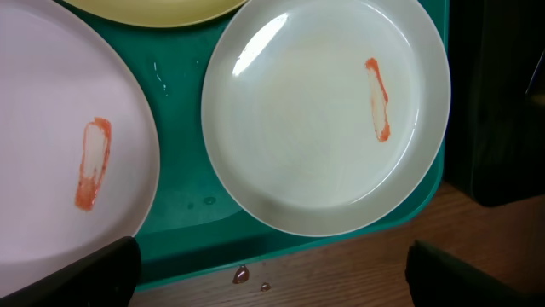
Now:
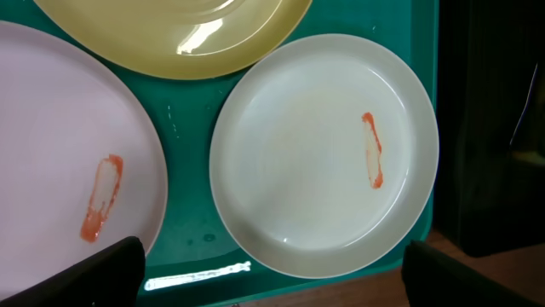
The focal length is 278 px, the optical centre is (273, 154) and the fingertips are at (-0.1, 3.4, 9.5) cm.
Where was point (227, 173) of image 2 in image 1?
[223, 134]
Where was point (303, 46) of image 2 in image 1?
out of view
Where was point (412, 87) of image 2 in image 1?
[420, 24]
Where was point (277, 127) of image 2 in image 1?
[273, 80]
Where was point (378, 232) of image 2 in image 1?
[386, 187]
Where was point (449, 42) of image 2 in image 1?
out of view
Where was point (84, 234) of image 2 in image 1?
[79, 203]
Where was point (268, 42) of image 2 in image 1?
out of view
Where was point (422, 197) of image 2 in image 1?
[432, 149]
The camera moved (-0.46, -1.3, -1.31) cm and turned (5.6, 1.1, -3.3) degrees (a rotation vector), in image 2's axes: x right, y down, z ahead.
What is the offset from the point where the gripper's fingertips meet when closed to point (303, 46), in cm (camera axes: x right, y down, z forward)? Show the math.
In image 1: out of view, so can't triangulate
Depth by eye ≈ 19.5 cm
Right of the camera = (x − centre x) × depth / focal length = (303 − 273) × 19.5 / 278 = 2.1 cm
Down from the camera = (y − centre y) × depth / focal length = (46 − 154) × 19.5 / 278 = -7.6 cm
From the fingertips = (right, down, depth) − fingertips = (2.1, -7.6, 19.5) − (-0.1, 3.4, 9.5) = (2.2, -11.0, 10.0) cm
Between the fingers? no
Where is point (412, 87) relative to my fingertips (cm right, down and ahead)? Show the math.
In image 1: (420, 24)
Lens distortion: small
Without the rotation = (420, 24) rotated by (-5.6, -1.1, 3.3) degrees = (414, 65)
Shift in y = 65 − 87 = -22 px
Pixels from centre = 65 − 154 = -89 px
Depth = (focal length × move down − pixels from centre × move ahead) / shift = (278 × (-1.3) − (-89) × (-1.31)) / (-22) = (-361.4 − 116.59) / (-22) = -477.99 / (-22) = 21.7 cm
Right of the camera ≈ 11.0 cm
Down from the camera ≈ -5.3 cm
From the fingertips = (right, down, depth) − fingertips = (11.0, -5.3, 21.7) − (-0.1, 3.4, 9.5) = (11.1, -8.7, 12.2) cm
Between the fingers? no
